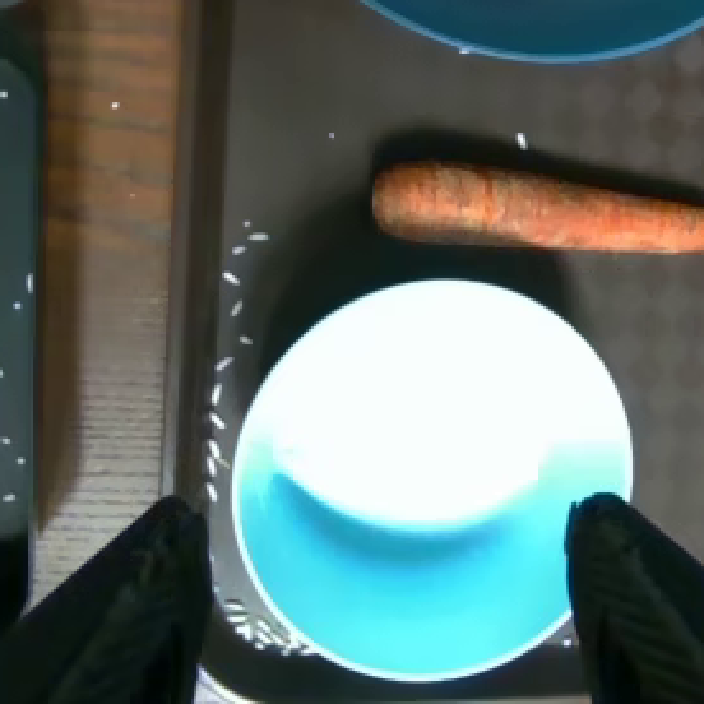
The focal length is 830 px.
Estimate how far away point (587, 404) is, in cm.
26.0
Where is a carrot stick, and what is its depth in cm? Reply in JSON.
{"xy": [445, 205], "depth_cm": 25.7}
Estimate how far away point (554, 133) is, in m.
0.29
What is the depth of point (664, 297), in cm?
29.9
